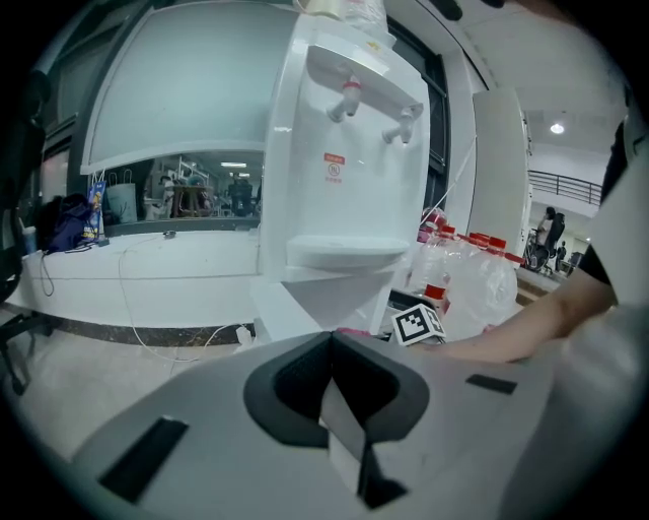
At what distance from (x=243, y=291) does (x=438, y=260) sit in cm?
88.2

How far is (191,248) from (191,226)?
32.0 centimetres

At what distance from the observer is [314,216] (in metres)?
0.22

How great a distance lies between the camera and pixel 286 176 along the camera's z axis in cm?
16.7

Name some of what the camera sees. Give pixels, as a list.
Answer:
- water dispenser (345, 174)

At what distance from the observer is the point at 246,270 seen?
44.4 cm

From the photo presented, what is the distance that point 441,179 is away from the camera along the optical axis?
44.98 inches

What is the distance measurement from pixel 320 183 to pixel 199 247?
423 millimetres

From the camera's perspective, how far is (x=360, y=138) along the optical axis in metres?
0.21

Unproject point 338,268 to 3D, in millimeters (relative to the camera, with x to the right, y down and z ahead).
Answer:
(17, 16, 232)

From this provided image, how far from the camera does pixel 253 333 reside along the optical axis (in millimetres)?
485

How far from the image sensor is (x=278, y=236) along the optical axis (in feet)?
0.61

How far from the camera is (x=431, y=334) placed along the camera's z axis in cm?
21.2

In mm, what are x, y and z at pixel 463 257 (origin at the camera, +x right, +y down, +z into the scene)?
(608, -3, 548)

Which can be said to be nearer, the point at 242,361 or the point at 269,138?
the point at 242,361

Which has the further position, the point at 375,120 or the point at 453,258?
the point at 453,258

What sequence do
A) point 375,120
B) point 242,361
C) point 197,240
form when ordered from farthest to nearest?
point 197,240 → point 375,120 → point 242,361

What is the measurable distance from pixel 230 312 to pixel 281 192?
0.47m
